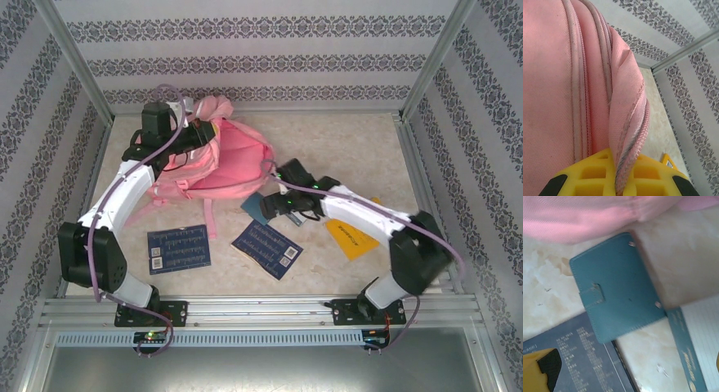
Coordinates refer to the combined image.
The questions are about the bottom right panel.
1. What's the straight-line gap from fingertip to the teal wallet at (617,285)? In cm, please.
Approximately 10 centimeters.
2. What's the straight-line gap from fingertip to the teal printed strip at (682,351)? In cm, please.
Approximately 9 centimeters.
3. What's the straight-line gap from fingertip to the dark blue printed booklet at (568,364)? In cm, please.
Approximately 13 centimeters.
